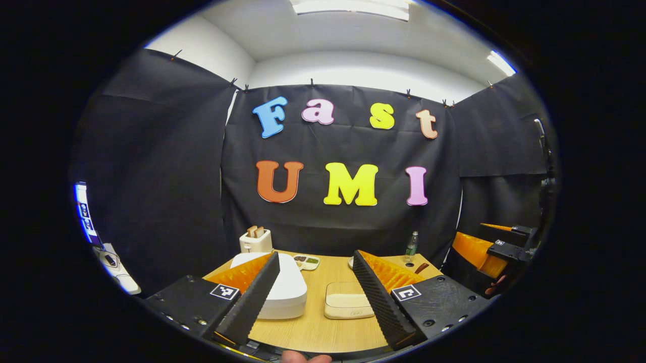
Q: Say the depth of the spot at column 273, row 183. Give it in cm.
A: 100.3cm
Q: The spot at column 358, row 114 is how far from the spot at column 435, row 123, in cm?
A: 58.0cm
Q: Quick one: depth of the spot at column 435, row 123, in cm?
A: 86.0cm
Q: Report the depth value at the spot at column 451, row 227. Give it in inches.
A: 31.0in
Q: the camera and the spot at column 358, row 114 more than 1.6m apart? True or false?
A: false
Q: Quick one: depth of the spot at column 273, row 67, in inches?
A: 45.1in
